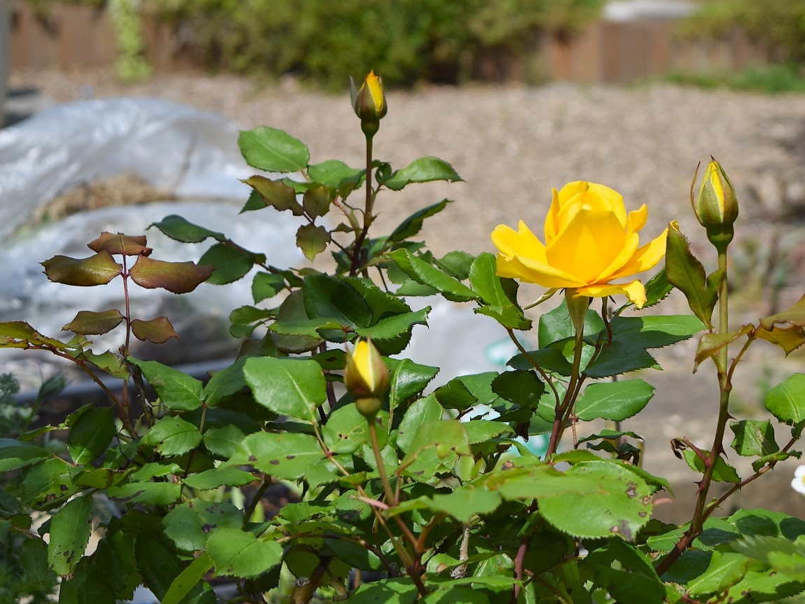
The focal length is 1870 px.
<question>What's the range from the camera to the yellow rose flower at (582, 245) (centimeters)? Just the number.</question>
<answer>98.7</answer>
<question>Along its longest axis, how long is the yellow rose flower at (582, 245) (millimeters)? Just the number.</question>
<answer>90</answer>
